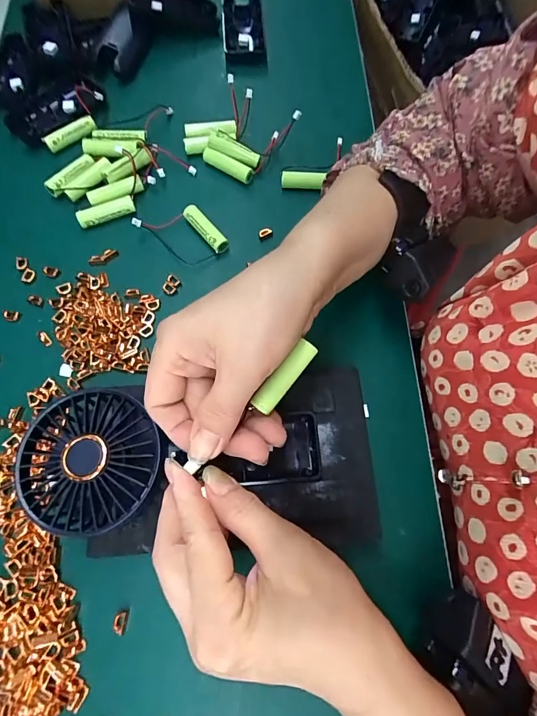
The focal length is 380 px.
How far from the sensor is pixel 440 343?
267 millimetres

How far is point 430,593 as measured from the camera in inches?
10.00

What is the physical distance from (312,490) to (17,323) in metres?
0.271

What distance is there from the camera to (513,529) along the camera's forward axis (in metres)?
0.209

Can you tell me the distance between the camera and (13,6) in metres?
0.413

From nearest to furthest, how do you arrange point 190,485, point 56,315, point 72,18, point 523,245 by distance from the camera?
point 190,485 → point 523,245 → point 56,315 → point 72,18

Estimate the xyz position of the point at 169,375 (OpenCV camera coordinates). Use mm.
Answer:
(-52, 9, 202)

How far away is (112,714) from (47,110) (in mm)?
518

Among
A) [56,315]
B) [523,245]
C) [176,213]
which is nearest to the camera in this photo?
[523,245]

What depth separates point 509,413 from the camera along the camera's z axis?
223 millimetres

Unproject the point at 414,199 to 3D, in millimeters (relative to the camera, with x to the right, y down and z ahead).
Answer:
(99, -107, 260)

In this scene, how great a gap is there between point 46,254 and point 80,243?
3.1 cm

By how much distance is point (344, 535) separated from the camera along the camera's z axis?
24.6 cm

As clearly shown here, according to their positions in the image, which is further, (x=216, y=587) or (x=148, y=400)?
(x=148, y=400)

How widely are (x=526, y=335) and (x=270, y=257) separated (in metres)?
0.147

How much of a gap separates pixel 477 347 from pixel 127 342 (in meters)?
0.253

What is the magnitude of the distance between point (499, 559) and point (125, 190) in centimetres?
39.7

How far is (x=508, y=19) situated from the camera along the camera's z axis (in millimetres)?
589

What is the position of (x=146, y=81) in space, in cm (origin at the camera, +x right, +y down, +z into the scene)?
(-13.2, -29.9, 41.6)

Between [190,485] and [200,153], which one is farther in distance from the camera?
[200,153]

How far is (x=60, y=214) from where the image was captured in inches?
13.85

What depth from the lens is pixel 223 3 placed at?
0.428 metres

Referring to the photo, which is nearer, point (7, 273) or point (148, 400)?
point (148, 400)
